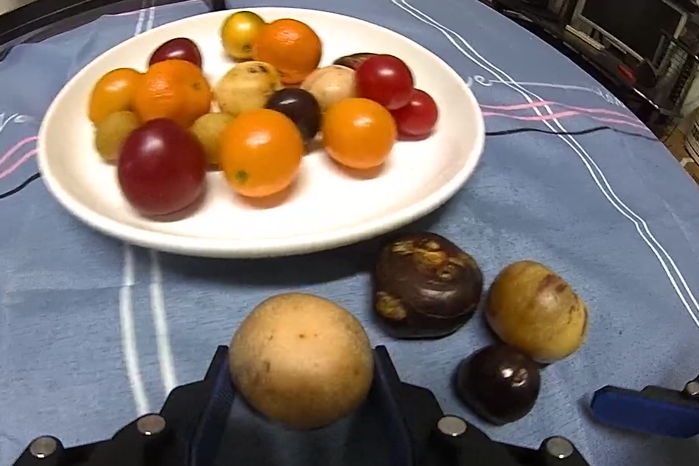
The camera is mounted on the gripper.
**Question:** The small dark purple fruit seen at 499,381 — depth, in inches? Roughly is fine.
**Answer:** 4 in

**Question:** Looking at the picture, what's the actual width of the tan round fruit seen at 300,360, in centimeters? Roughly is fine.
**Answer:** 4 cm

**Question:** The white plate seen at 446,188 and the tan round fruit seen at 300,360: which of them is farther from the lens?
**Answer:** the white plate

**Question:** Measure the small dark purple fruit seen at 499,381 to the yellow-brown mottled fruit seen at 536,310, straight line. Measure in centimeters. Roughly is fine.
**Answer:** 3 cm

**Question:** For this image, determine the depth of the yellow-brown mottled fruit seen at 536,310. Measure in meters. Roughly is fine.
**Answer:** 0.11 m

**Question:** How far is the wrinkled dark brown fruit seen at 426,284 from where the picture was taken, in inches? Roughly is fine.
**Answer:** 5 in

